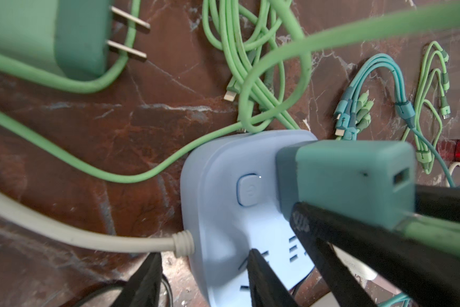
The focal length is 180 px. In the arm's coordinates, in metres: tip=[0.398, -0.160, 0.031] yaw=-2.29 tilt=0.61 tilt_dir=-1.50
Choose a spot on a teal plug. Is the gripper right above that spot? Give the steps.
Teal plug: pixel (350, 181)
Going straight down, the gripper lands at: (203, 261)
Error right in the image ≈ 0.038 m
Error up in the image ≈ 0.044 m
Image right, in the arm's axes = (cos(yaw), sin(yaw)) = (cos(-2.29), sin(-2.29)) = (-0.659, -0.752)
Image up, in the arm's axes = (-sin(yaw), cos(yaw)) = (0.752, -0.659)
Move = error right * image right + error up * image up = 0.038 * (-0.659, -0.752) + 0.044 * (0.752, -0.659) = (0.008, -0.058) m
Goal = tip + move = (0.398, -0.160) + (0.008, -0.058) = (0.406, -0.218) m
Distance to move = sqrt(0.008^2 + (-0.058)^2) = 0.059 m
Lined up (within 0.02 m)? 0.059 >= 0.02, so no
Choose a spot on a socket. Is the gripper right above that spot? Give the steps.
Socket: pixel (213, 192)
Going straight down, the gripper lands at: (203, 261)
Error right in the image ≈ 0.000 m
Error up in the image ≈ 0.036 m
Image right, in the arm's axes = (cos(yaw), sin(yaw)) = (cos(-2.29), sin(-2.29)) = (-0.659, -0.752)
Image up, in the arm's axes = (-sin(yaw), cos(yaw)) = (0.752, -0.659)
Move = error right * image right + error up * image up = 0.000 * (-0.659, -0.752) + 0.036 * (0.752, -0.659) = (0.027, -0.024) m
Goal = tip + move = (0.398, -0.160) + (0.027, -0.024) = (0.425, -0.184) m
Distance to move = sqrt(0.027^2 + (-0.024)^2) = 0.036 m
Lined up (within 0.02 m)? 0.036 >= 0.02, so no
